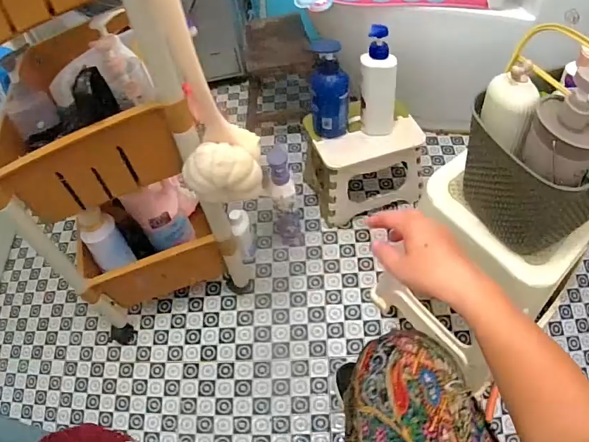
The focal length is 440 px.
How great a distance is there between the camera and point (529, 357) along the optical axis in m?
0.292

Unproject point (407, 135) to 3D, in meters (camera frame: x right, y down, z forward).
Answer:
(0.242, -0.188, 0.901)

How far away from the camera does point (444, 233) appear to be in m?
0.375

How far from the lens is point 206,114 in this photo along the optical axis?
1.723ft

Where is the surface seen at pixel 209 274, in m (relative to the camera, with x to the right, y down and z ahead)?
(-0.190, 0.117, 0.950)

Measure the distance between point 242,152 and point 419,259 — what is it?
10.78 inches

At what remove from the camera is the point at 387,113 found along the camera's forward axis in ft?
2.801

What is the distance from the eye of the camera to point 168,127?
548 millimetres

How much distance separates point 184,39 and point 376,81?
1.467ft

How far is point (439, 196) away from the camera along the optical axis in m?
0.598

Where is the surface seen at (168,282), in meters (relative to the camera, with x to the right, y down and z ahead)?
(-0.285, 0.136, 0.947)

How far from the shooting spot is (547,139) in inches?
15.04

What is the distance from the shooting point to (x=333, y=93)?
813 mm

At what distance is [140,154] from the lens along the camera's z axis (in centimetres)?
57.5

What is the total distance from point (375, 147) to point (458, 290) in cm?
58.8

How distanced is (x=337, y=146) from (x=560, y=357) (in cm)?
66.4
